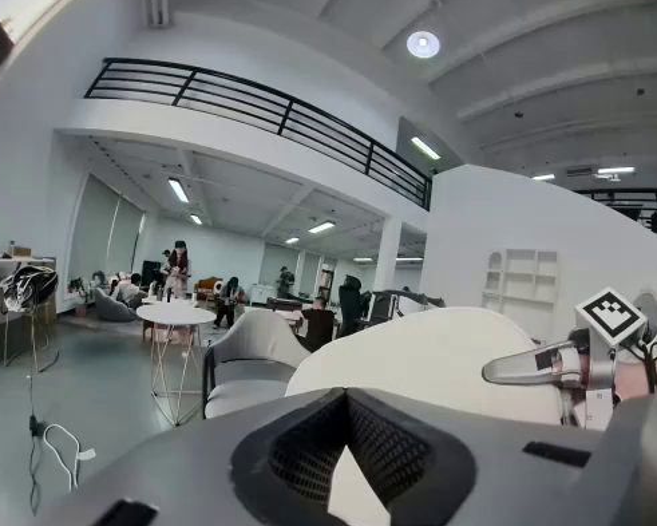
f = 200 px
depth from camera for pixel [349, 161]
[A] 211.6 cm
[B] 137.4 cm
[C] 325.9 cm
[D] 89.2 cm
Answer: [C] 325.9 cm
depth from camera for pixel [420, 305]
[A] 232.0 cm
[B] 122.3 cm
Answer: [A] 232.0 cm
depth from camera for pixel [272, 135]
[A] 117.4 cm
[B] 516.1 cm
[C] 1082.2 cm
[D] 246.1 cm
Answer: [D] 246.1 cm
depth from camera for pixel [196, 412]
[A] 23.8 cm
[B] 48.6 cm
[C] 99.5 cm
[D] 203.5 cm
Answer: [C] 99.5 cm
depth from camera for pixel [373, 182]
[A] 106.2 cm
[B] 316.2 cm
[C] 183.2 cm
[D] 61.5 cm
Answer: [B] 316.2 cm
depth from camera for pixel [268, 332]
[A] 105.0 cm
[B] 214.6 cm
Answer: [A] 105.0 cm
